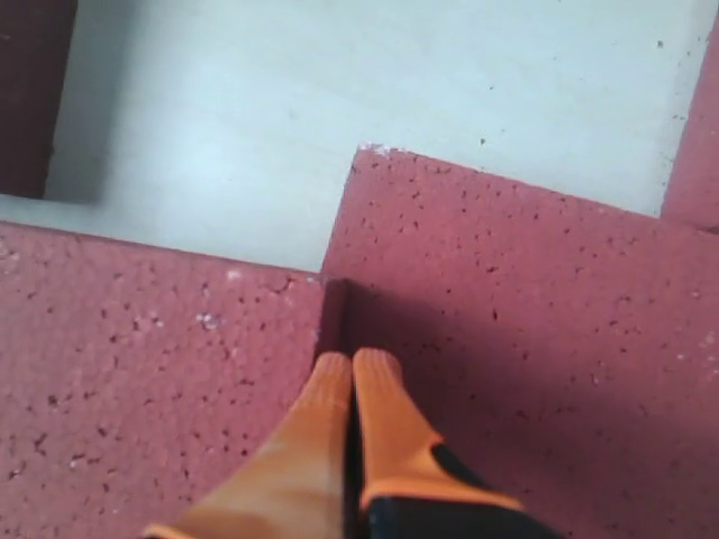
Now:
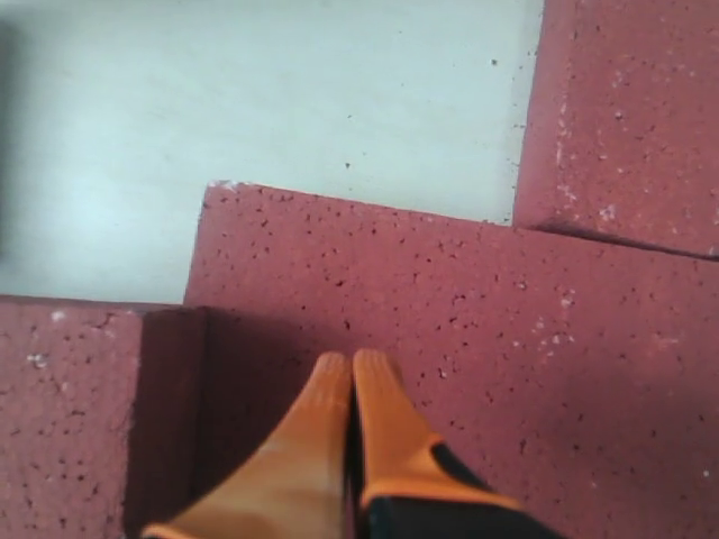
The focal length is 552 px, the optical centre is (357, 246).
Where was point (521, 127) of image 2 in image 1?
[681, 119]
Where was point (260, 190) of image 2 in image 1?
[414, 158]
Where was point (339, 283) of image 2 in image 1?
[491, 269]
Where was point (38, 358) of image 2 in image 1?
[208, 319]
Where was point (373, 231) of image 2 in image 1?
[535, 217]
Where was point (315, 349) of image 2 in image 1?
[456, 337]
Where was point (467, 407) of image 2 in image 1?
[619, 418]
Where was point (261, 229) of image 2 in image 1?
[411, 201]
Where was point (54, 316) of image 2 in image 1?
[229, 274]
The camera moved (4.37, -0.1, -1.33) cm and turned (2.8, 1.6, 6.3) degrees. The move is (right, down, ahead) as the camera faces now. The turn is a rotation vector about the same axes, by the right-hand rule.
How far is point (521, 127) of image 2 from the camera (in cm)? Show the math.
Match in image 1: (681, 119)
Lens distortion: small
Corrected for the turn = (681, 119) rotated by (-2.8, -1.6, -6.3) degrees = (643, 116)
Parallax in x = 643 - 521 = 122 px
Pixels from centre = 643 - 357 = 286 px
Depth = (focal length * move right - pixels from centre * move ahead) / parallax = (552 * 4.37 - 286 * (-1.33)) / 122 = (2412.24 - (-380.38)) / 122 = 2792.62 / 122 = 22.9 cm
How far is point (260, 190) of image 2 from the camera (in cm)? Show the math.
Match in image 1: (414, 158)
Lens distortion: small
Corrected for the turn = (414, 158) rotated by (-2.8, -1.6, -6.3) degrees = (390, 181)
Parallax in x = 390 - 260 = 130 px
Pixels from centre = 390 - 357 = 33 px
Depth = (focal length * move right - pixels from centre * move ahead) / parallax = (552 * 4.37 - 33 * (-1.33)) / 130 = (2412.24 - (-43.89)) / 130 = 2456.13 / 130 = 18.9 cm
